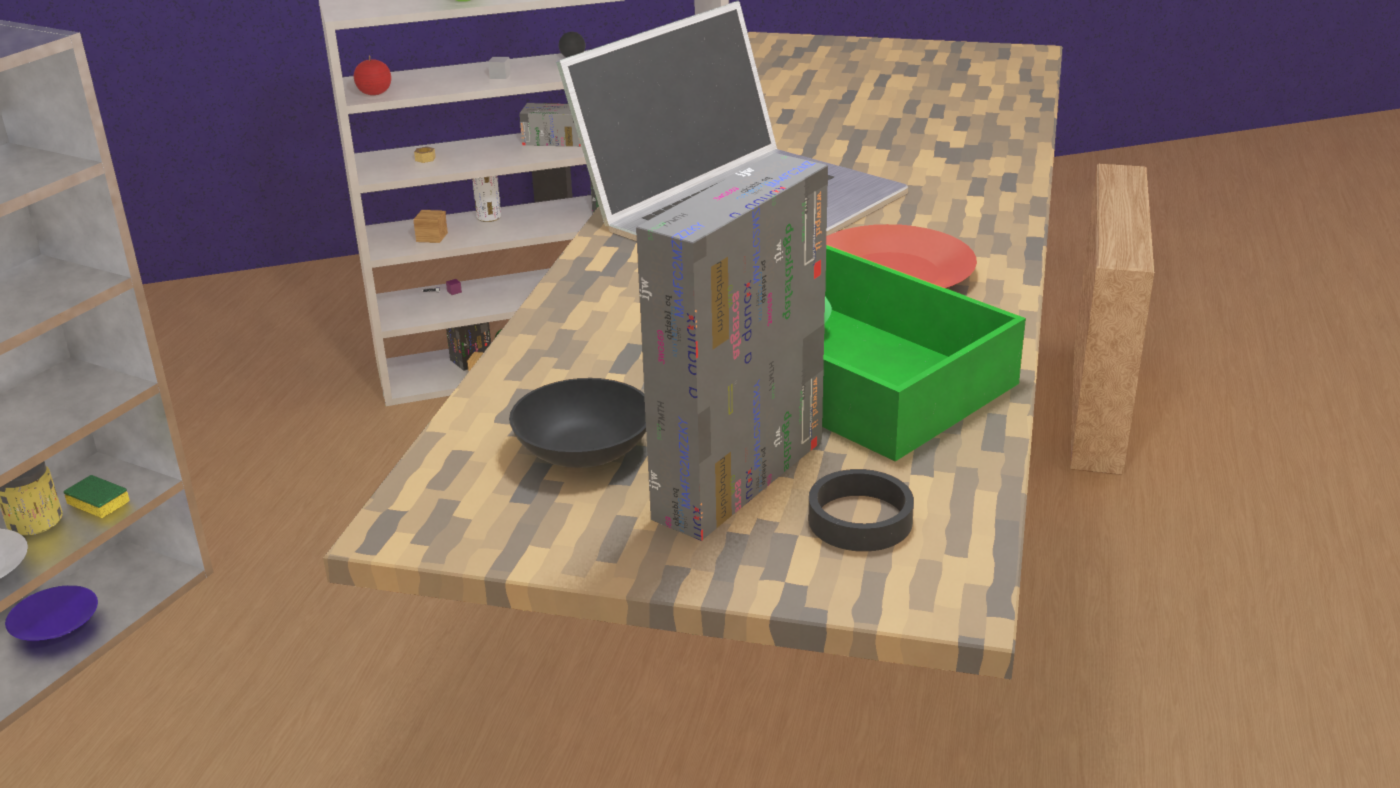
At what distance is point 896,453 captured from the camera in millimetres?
1302

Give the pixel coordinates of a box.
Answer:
[732,339]

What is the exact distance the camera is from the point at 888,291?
4.916 ft

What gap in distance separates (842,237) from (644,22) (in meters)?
2.178

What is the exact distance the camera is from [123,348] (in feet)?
7.722

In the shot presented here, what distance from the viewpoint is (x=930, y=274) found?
164.2 centimetres

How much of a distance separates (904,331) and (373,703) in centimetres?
120.4

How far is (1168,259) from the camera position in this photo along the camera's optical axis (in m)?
3.634

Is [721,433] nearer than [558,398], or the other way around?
[721,433]

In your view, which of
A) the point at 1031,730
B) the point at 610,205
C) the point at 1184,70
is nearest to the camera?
the point at 610,205

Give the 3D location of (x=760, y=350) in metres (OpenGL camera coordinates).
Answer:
(0.052, 0.037, -1.194)

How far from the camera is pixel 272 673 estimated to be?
232.9 cm

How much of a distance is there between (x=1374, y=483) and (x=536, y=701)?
1.678 meters

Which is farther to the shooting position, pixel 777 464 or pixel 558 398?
pixel 558 398

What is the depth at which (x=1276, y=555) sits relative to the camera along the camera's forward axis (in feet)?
8.337

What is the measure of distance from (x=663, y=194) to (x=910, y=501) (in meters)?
0.759

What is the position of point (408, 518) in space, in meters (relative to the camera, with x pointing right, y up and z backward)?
(-0.259, -0.111, -1.245)

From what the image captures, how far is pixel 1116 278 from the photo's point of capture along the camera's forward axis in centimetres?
257.4
